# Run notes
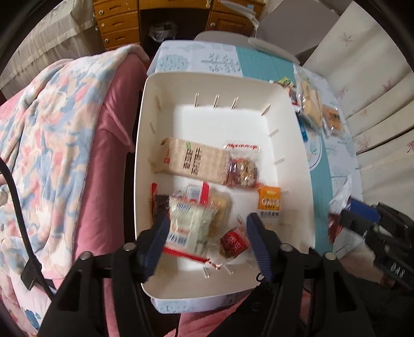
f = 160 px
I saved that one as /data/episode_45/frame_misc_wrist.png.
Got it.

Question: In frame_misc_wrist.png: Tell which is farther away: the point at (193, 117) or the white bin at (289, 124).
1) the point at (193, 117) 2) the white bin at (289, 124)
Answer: 1

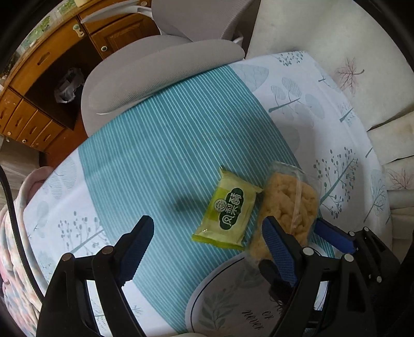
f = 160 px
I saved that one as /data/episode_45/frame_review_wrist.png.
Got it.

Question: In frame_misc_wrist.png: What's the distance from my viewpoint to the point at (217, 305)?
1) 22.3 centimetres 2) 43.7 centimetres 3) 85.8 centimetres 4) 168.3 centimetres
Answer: 1

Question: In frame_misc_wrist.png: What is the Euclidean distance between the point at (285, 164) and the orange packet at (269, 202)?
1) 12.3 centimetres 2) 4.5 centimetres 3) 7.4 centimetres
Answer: 3

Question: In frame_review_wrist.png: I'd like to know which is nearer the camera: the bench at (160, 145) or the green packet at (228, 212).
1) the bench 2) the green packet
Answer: 2

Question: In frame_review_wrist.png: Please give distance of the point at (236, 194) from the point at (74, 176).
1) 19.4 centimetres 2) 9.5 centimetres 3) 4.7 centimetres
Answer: 1

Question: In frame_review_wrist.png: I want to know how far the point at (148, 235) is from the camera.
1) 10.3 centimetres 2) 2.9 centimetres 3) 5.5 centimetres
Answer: 1

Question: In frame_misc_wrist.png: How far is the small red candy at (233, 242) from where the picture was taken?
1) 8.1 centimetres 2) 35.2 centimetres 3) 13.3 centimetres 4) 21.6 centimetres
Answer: 4

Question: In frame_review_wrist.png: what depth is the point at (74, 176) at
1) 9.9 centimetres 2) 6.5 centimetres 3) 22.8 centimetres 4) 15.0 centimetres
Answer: 4

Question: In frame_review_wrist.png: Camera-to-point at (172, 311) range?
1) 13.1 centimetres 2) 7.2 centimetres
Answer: 1

